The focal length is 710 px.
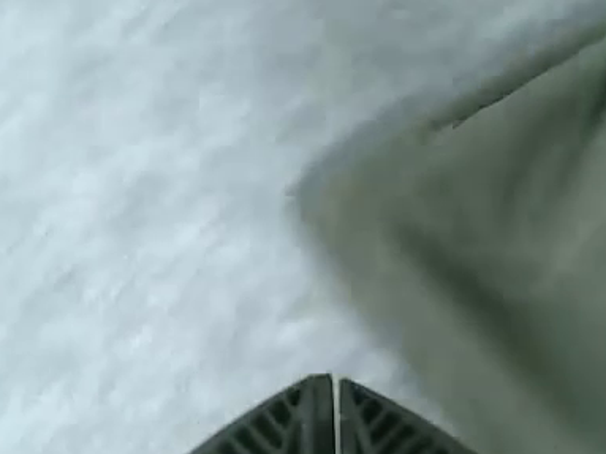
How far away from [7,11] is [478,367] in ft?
0.57

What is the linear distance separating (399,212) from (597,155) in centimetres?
5.9

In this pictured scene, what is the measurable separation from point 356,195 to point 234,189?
37mm

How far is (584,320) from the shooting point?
20.7cm

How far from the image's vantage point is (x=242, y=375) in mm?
223

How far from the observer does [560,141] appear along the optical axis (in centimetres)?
20.3

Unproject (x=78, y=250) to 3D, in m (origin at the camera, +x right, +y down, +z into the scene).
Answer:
(-0.068, 0.008, 0.227)

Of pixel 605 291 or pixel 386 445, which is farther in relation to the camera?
pixel 605 291

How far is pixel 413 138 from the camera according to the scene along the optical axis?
209 mm

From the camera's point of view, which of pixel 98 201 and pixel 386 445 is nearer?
pixel 386 445

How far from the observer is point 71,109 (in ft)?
0.73

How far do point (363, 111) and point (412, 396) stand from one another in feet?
0.29

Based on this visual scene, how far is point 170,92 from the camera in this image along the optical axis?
0.22 metres

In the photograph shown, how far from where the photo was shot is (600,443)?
0.21m

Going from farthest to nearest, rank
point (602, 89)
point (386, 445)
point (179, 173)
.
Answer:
point (179, 173) > point (602, 89) > point (386, 445)

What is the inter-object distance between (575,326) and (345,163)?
3.33 inches

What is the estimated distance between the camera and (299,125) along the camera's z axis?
213 millimetres

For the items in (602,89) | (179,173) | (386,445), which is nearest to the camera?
(386,445)

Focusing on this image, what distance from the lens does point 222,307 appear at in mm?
222

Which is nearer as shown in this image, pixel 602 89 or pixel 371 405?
pixel 371 405

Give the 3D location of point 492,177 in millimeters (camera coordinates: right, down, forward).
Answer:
(56, -15, 206)

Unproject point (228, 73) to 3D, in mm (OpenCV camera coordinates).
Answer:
(-21, -44, 214)

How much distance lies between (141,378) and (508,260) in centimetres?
12.0
